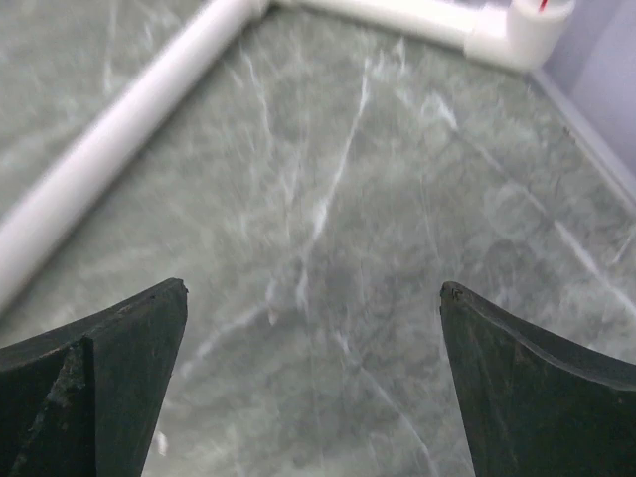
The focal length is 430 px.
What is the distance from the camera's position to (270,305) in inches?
8.50

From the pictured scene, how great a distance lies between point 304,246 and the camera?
0.753ft

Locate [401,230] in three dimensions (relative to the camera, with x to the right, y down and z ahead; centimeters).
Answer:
(4.5, -0.5, 23.1)

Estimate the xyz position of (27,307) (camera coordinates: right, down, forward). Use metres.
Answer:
(-0.149, 0.035, 0.223)

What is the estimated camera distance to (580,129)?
0.850 ft

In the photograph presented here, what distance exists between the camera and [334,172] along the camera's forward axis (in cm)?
25.0

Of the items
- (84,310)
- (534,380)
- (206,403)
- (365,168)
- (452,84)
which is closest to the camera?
(534,380)

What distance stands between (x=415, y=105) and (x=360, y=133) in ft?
0.137

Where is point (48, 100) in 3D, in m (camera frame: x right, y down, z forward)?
(-0.180, -0.092, 0.290)

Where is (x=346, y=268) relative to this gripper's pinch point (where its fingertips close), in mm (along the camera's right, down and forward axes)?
(17, -2, 73)

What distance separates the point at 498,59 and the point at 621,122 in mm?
86

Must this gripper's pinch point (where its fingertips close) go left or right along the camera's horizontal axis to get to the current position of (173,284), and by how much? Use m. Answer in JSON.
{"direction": "left", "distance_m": 0.044}

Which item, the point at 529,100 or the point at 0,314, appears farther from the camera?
the point at 529,100

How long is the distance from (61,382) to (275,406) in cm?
12.6

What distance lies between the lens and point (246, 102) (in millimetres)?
279

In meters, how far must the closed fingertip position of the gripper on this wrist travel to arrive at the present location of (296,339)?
0.066

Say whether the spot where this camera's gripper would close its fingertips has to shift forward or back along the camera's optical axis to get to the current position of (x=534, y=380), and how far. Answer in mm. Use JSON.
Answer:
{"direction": "back", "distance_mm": 69}

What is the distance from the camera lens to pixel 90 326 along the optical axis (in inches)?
3.97

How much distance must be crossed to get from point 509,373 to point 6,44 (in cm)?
39.3

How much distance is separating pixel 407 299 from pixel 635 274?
0.116 metres

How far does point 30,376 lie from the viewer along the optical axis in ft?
0.240

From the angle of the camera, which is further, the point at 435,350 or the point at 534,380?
the point at 435,350

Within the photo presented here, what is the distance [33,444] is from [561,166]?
26.5 cm

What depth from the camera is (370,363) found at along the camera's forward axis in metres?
0.200

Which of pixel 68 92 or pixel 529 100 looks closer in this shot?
pixel 529 100

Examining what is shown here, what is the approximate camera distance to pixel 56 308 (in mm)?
222

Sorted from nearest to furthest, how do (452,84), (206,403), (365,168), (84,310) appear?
(206,403) → (84,310) → (365,168) → (452,84)
